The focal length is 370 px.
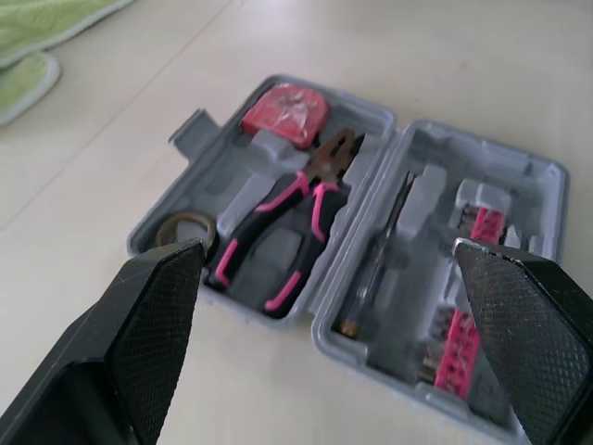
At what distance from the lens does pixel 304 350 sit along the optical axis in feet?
0.694

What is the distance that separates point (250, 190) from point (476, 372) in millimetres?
178

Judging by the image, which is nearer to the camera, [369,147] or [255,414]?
[255,414]

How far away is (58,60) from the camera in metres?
0.359

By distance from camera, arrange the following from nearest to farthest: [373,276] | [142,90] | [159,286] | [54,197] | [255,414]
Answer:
1. [159,286]
2. [255,414]
3. [373,276]
4. [54,197]
5. [142,90]

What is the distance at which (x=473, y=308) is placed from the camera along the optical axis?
0.312 feet

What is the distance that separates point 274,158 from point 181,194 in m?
0.073

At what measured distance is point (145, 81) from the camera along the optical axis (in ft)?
1.126

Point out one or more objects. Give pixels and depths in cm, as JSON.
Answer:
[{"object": "red tape measure", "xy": [285, 110], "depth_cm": 29.1}, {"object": "dark tape roll", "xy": [186, 229], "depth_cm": 24.6}, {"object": "screwdriver", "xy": [384, 245], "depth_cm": 23.8}]

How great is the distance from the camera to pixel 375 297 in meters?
0.220

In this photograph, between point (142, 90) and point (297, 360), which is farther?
point (142, 90)

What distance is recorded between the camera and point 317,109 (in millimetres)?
290

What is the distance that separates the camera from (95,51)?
368mm

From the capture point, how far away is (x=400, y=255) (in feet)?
0.780

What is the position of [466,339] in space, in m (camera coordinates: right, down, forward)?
(0.093, 0.066, 0.200)

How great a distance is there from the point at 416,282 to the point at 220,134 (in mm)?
177

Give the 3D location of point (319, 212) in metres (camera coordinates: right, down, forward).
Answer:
(0.014, -0.005, 0.242)

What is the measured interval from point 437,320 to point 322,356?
0.231 ft
